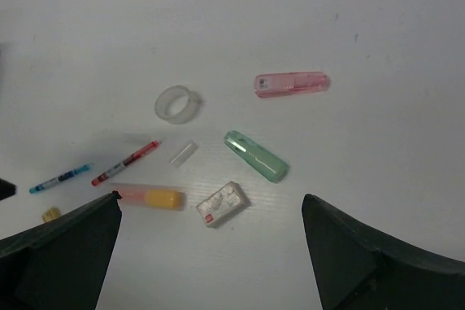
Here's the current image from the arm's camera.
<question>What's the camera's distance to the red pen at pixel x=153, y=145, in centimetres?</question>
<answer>43.0 cm</answer>
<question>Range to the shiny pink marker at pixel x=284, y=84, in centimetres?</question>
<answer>37.4 cm</answer>
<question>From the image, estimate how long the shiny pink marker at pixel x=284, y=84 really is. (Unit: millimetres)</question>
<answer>86 mm</answer>
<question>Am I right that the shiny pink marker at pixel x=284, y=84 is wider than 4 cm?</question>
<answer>no</answer>
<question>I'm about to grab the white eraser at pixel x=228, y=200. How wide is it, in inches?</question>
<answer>1.3 in</answer>
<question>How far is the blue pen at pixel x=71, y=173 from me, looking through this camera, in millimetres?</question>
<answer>470 mm</answer>
